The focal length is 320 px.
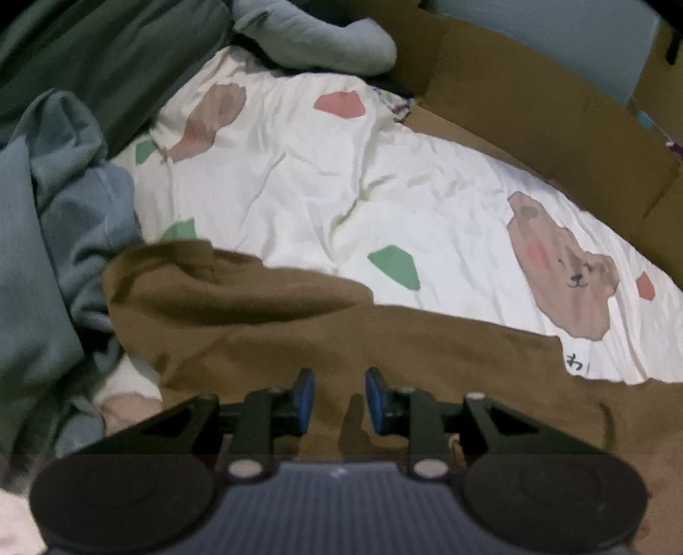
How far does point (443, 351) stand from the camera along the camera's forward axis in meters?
0.209

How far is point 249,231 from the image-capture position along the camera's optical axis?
0.937 feet

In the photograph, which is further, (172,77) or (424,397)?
(172,77)

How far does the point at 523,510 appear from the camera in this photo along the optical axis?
0.040 metres

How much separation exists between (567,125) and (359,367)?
0.558m

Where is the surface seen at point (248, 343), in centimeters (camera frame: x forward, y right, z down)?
(19.0, -5.5, 2.4)

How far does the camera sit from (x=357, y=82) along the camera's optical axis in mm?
379

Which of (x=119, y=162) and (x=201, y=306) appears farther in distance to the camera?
(x=119, y=162)

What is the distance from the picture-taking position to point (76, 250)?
0.195 meters

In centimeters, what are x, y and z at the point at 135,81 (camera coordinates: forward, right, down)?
(27.8, -26.9, -29.7)

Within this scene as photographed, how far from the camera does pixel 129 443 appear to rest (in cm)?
6.1

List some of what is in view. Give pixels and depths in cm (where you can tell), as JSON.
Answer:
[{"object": "blue-grey garment", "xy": [56, 214]}, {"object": "brown garment", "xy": [299, 333], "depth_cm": 19.5}, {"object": "white bed sheet", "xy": [384, 192], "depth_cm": 33.3}]

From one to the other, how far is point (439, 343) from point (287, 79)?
39.0 centimetres

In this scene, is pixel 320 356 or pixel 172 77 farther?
pixel 172 77

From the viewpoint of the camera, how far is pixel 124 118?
11.87 inches

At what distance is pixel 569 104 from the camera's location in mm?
351

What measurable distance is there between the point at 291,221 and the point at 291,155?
91 mm

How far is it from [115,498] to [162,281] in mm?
180
